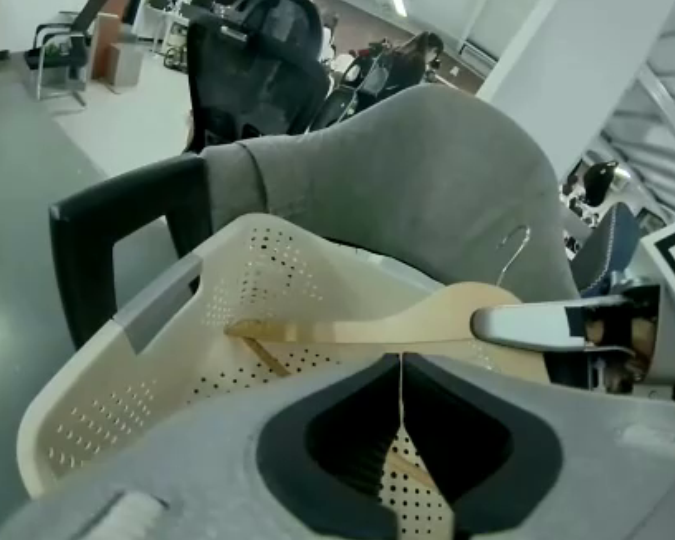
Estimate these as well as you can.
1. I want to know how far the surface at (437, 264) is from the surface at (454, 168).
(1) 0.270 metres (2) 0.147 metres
(2)
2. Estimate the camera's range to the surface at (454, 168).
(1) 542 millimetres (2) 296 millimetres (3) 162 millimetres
(2)
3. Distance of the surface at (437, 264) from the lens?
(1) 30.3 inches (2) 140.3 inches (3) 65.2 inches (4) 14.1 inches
(4)
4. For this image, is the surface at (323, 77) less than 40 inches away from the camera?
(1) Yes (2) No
(1)
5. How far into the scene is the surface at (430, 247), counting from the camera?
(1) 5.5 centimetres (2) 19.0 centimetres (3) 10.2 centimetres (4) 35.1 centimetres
(4)
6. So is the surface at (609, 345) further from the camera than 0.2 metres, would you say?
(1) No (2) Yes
(1)
